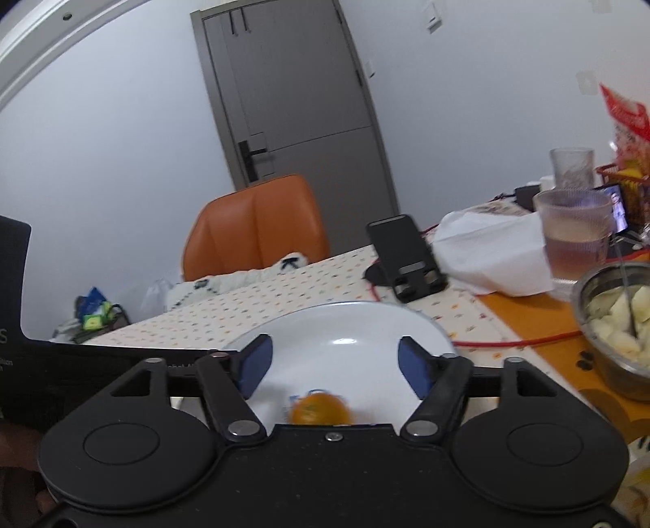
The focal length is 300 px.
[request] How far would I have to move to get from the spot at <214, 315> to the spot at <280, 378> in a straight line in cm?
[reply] 23.7
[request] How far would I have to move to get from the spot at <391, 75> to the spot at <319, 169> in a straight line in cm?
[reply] 66.5
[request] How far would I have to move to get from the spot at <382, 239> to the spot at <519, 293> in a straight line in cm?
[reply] 17.9
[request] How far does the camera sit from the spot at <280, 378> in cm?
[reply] 25.3
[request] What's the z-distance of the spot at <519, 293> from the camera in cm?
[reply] 25.0
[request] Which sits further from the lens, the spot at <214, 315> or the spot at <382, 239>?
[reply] spot at <214, 315>
